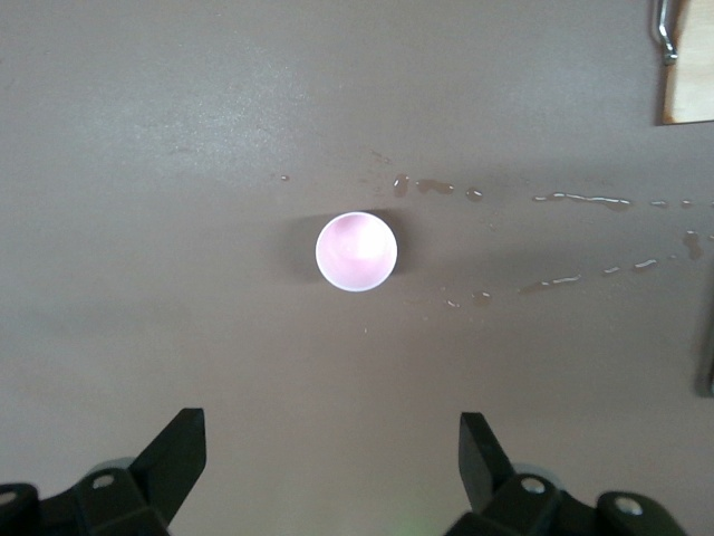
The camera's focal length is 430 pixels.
Can you tell me the distance from the gripper's fingers to the pink cup at x=355, y=250?
[1] 18 centimeters
[2] 10 centimeters
[3] 34 centimeters
[4] 63 centimeters
Answer: 3
